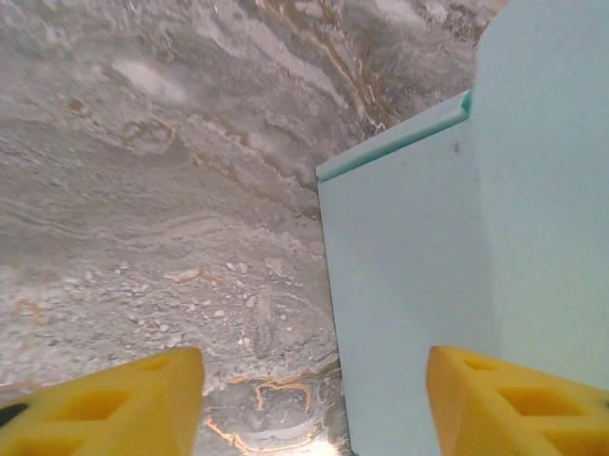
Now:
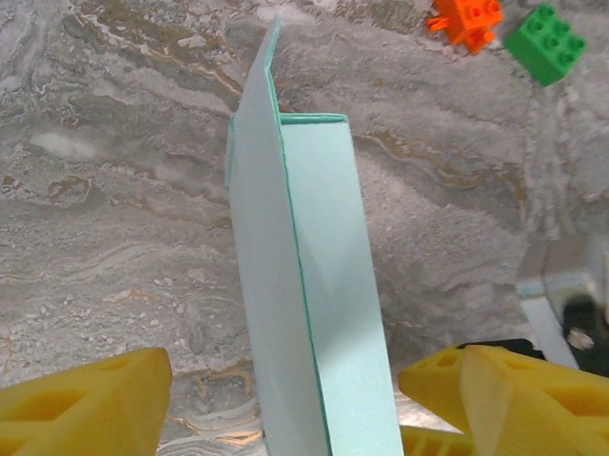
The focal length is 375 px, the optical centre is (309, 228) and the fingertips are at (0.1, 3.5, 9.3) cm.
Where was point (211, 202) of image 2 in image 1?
[302, 187]
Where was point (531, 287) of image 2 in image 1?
out of view
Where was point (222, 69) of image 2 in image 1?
[334, 47]
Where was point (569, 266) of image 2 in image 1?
out of view
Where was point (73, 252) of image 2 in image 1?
[139, 210]
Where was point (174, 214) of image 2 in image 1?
[261, 191]
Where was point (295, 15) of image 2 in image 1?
[409, 15]
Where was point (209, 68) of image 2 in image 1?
[322, 42]
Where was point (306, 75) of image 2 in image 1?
[411, 78]
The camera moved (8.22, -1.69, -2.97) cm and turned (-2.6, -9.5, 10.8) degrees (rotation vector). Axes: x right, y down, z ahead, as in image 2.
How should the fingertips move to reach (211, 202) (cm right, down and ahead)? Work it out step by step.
Match in image 1: (302, 187)
Lens distortion: small
With the camera's turn undone = (302, 187) rotated by (2.6, 9.5, -10.8) degrees = (355, 165)
Disparity in x = 355 - 211 = 144 px
Pixels from centre = 355 - 309 = 46 px
Depth = (focal length * move right - pixels from centre * move ahead) / disparity = (375 * 8.22 - 46 * (-2.97)) / 144 = (3082.5 - (-136.62)) / 144 = 3219.12 / 144 = 22.4 cm
Right of the camera = (x - centre x) * depth / focal length = (211 - 309) * 22.4 / 375 = -5.9 cm
Down from the camera = (y - centre y) * depth / focal length = (202 - 228) * 22.4 / 375 = -1.6 cm
Offset = (right, down, depth) - fingertips = (-5.9, -1.6, 22.4) - (0.1, 3.5, 9.3) = (-6.0, -5.1, 13.1) cm
Between the fingers? no
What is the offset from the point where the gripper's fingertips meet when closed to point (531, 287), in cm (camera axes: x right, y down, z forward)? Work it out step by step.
Match in image 1: out of view, so can't triangulate
Estimated depth: about 12.3 cm
Right of the camera = (x - centre x) * depth / focal length = (531 - 309) * 12.3 / 375 = 7.3 cm
Down from the camera = (y - centre y) * depth / focal length = (287 - 228) * 12.3 / 375 = 1.9 cm
Offset = (right, down, depth) - fingertips = (7.3, 1.9, 12.3) - (0.1, 3.5, 9.3) = (7.2, -1.6, 3.0) cm
Between the fingers? no
